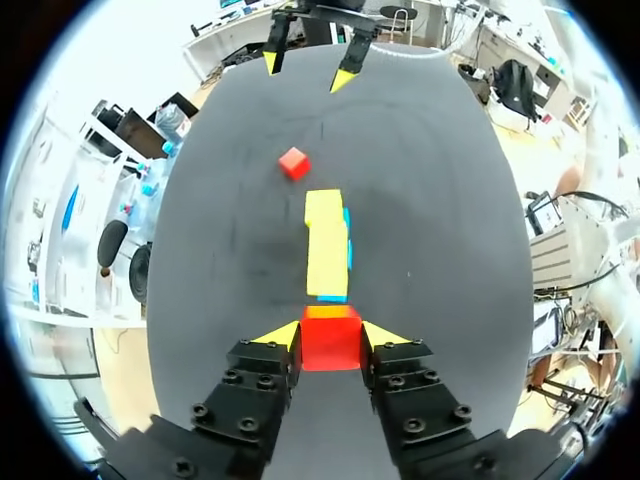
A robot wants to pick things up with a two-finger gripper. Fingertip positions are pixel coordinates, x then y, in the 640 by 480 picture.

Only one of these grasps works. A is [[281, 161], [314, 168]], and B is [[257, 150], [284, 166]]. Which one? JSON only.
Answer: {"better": "A", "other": "finger_hits_object"}

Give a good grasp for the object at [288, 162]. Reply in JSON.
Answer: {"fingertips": [[275, 184], [314, 151]]}

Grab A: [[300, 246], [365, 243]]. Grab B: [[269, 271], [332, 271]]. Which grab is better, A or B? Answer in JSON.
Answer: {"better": "A", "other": "finger_hits_object"}

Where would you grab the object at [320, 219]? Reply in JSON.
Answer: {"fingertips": [[303, 250], [360, 245]]}

